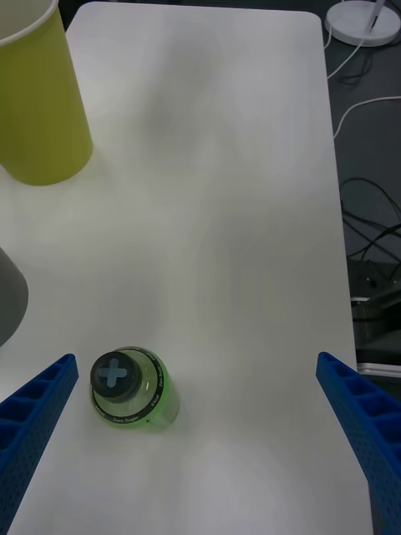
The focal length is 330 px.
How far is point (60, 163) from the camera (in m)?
0.530
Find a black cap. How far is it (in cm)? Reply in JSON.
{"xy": [114, 376], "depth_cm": 20.9}
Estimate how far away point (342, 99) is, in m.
1.787
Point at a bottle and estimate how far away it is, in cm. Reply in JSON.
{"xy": [123, 387], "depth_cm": 20.6}
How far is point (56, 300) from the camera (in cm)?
45.7
